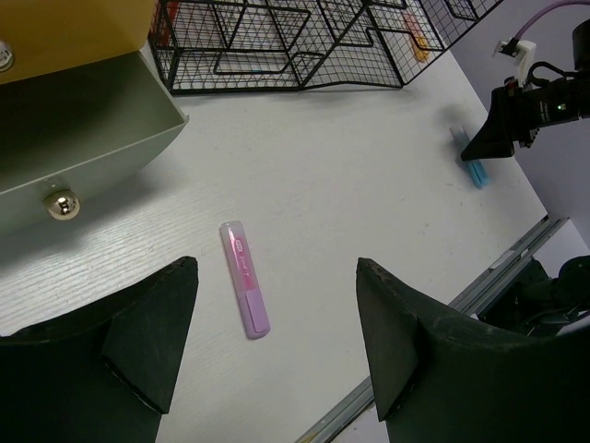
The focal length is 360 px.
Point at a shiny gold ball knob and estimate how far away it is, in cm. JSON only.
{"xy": [62, 205], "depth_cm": 25.7}
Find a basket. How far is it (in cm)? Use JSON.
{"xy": [212, 45], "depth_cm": 44.6}
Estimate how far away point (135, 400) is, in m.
0.092
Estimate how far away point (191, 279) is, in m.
0.143
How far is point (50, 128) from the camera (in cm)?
31.8
